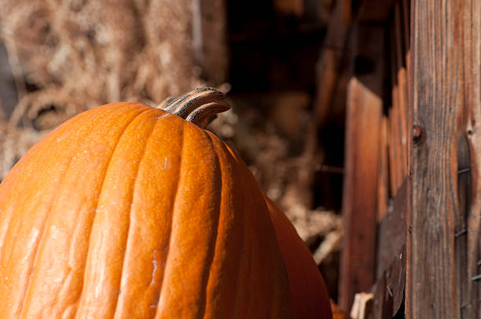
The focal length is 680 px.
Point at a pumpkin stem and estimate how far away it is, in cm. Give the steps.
Position in the image: (197, 105)
Edge pixels: (158, 108), (228, 103)
Span in the image = sqrt((228 - 158)^2 + (108 - 103)^2) = 70 px
Physical span: about 8.0 cm
Distance from the camera = focal length * physical span / span in the image = 680 * 8.0 / 70 = 77.7 cm
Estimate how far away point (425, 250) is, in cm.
57.4
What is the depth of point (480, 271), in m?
0.562
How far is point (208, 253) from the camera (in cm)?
65.2
